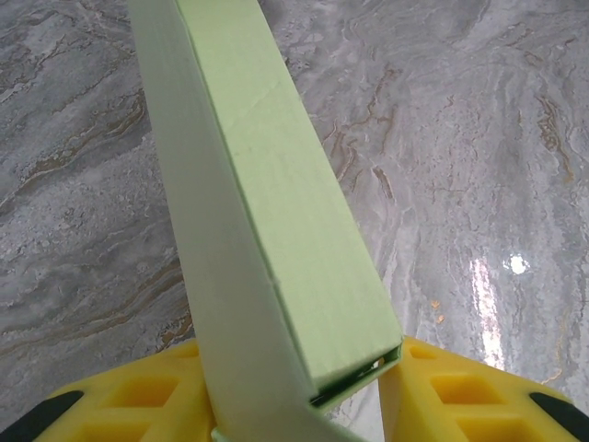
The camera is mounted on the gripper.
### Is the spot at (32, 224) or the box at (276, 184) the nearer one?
the box at (276, 184)

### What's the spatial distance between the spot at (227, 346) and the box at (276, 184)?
~31 mm

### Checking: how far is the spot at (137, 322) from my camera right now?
~175 mm

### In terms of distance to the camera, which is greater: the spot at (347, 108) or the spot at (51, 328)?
the spot at (347, 108)

